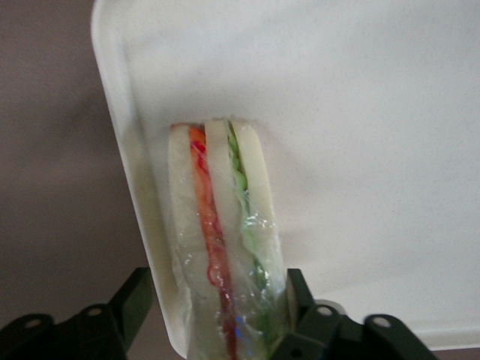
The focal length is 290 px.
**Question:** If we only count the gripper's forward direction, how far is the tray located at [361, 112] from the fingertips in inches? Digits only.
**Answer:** 0.7

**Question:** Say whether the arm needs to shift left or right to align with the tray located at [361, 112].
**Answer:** right

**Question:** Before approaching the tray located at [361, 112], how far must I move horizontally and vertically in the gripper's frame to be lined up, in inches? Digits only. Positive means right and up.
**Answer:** (3.2, 3.6)

